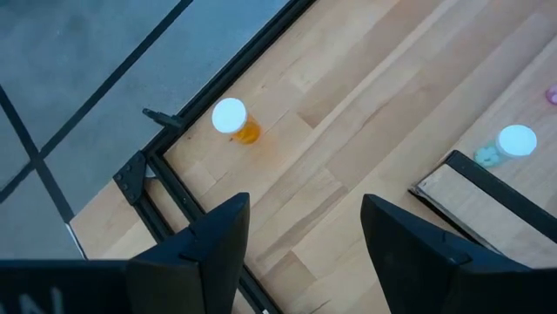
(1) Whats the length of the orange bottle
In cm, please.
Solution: 7 cm.
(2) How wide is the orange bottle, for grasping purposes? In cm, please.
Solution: 4 cm.
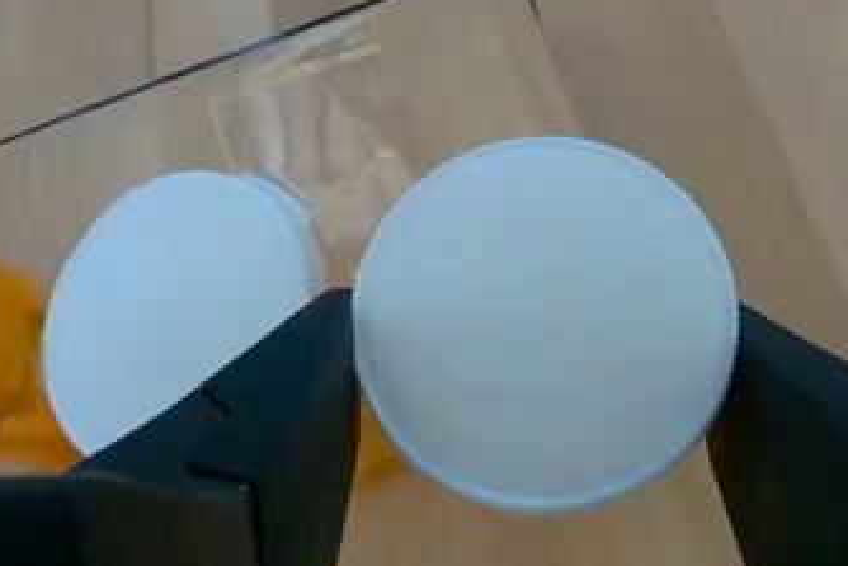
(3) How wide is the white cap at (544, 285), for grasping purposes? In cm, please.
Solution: 4 cm.
